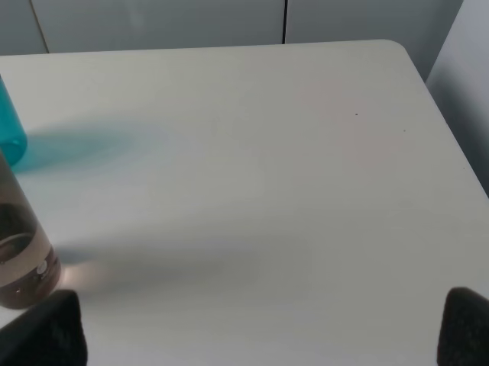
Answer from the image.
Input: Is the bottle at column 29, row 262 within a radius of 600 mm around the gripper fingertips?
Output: Yes
